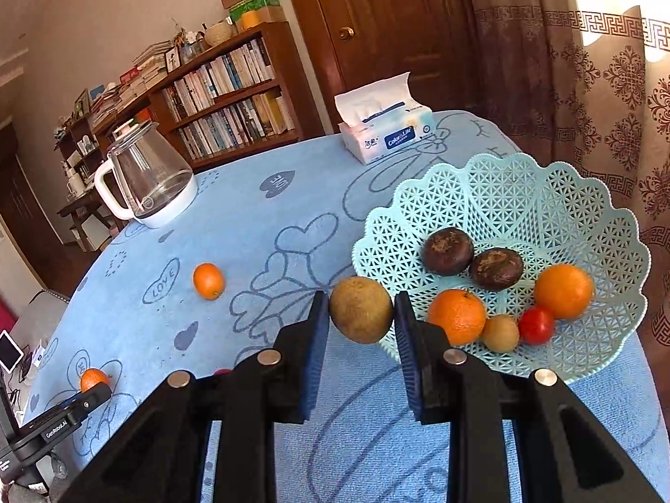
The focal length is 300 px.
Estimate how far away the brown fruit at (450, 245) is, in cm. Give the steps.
True span ~ 3.9 cm
Endpoints: (437, 273), (459, 229)
Span in pixels = sqrt((459 - 437)**2 + (273 - 229)**2) = 49 px
Depth = focal length * true span / span in pixels = 300 * 3.9 / 49 = 23.9 cm
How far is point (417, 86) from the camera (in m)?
1.263
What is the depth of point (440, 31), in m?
1.085
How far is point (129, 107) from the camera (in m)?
1.286
